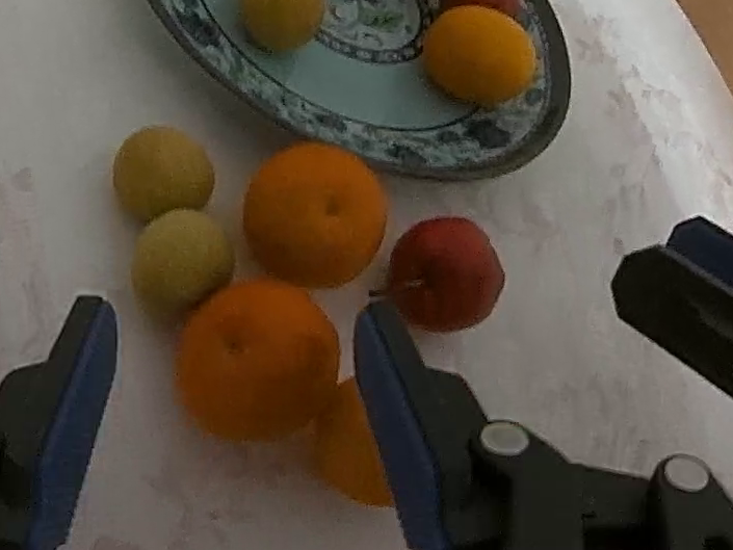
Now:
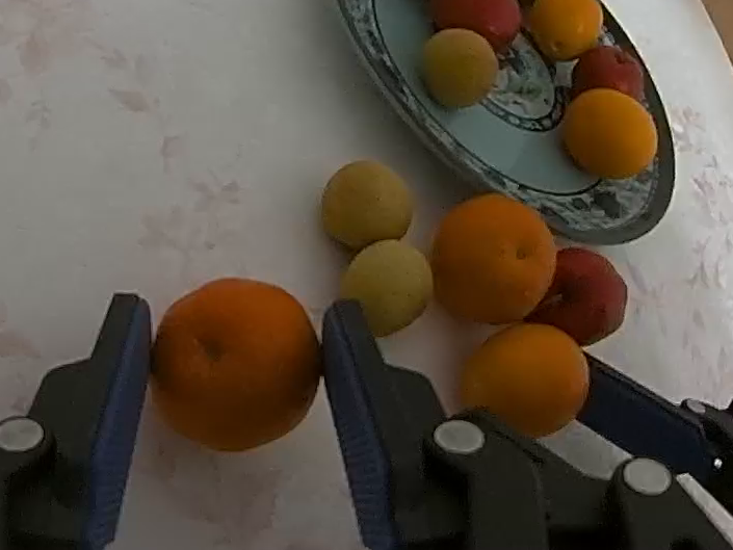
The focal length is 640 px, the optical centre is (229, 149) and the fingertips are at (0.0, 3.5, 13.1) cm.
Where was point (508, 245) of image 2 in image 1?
[316, 203]
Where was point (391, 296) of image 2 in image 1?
[177, 271]
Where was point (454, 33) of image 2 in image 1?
out of view
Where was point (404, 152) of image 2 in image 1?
[220, 109]
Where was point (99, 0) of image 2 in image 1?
out of view
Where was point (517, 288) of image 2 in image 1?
[332, 249]
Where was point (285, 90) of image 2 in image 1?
[88, 63]
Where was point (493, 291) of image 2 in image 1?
[311, 255]
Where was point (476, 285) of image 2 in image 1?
[287, 250]
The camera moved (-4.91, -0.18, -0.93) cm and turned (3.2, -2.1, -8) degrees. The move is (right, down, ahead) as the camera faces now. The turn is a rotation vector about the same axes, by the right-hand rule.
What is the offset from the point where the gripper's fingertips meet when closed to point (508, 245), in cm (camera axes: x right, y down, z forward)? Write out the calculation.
Same point in image 1: (316, 203)
Lens distortion: too large to triangulate
Depth: about 15.1 cm
Right of the camera: about 7.1 cm
Down from the camera: about 2.5 cm
From the fingertips = (right, down, depth) - fingertips = (7.1, 2.5, 15.1) - (0.0, 3.5, 13.1) = (7.1, -1.0, 2.0) cm
Is that point where the fingertips would close? no
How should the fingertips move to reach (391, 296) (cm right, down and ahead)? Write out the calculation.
Same point in image 1: (177, 271)
Lens distortion: small
Without the rotation = (177, 271) rotated by (-3.2, 2.1, 8) degrees = (181, 301)
Parallax in x = 181 - 391 = -210 px
Pixels from centre = 181 - 229 = -48 px
Depth = (focal length * move right - pixels from centre * move ahead) / parallax = (640 * (-4.91) - (-48) * (-0.93)) / (-210) = (-3142.4 - 44.64) / (-210) = -3187.04 / (-210) = 15.2 cm
Right of the camera: about 4.0 cm
Down from the camera: about 3.6 cm
From the fingertips = (right, down, depth) - fingertips = (4.0, 3.6, 15.2) - (0.0, 3.5, 13.1) = (4.0, 0.1, 2.1) cm
Is that point where the fingertips would close? no
